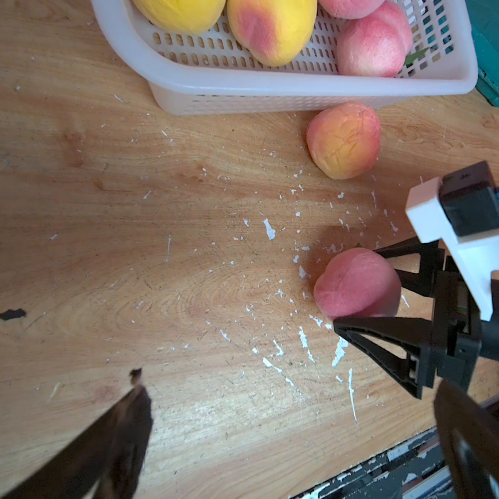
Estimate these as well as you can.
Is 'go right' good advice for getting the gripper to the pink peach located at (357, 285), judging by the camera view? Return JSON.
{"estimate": "yes"}
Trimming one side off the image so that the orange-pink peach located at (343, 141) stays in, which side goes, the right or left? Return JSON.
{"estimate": "left"}
